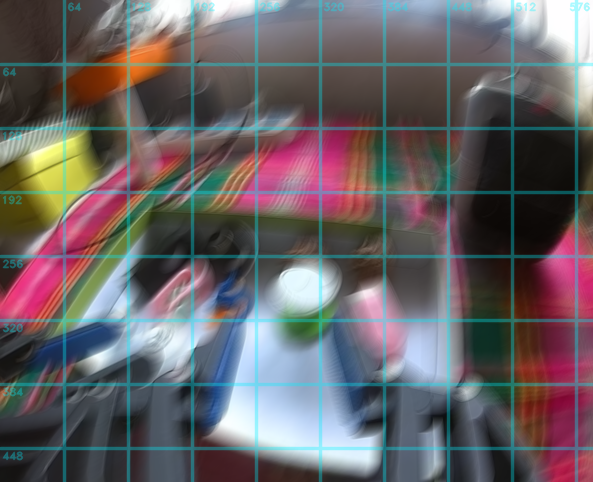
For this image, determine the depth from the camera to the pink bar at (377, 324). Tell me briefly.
Maybe 13.3 cm.
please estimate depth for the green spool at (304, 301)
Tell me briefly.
14.0 cm.
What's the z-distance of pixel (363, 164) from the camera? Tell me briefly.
It's 30.5 cm away.
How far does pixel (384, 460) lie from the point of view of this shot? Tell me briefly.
I'd estimate 4.7 cm.
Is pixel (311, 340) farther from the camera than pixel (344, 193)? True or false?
false
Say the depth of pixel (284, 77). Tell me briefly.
About 46.6 cm from the camera.
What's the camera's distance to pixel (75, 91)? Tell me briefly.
Depth: 35.9 cm.
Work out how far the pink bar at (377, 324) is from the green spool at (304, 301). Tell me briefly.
That's roughly 4.0 cm.
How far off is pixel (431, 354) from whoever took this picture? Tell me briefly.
That's 13.7 cm.
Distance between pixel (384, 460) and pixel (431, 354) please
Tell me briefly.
Estimated: 10.8 cm.
